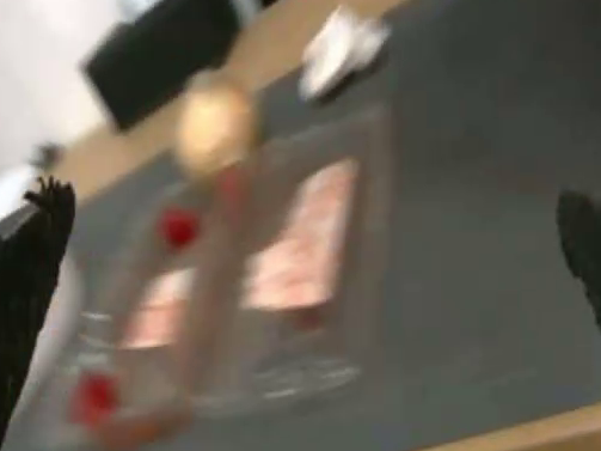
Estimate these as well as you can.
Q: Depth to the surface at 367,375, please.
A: I'd estimate 27.6 centimeters.
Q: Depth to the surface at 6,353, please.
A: I'd estimate 9.3 centimeters.
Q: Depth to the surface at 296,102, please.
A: I'd estimate 54.9 centimeters.
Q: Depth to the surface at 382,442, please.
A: I'd estimate 24.7 centimeters.
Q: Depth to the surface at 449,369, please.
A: I'd estimate 26.2 centimeters.
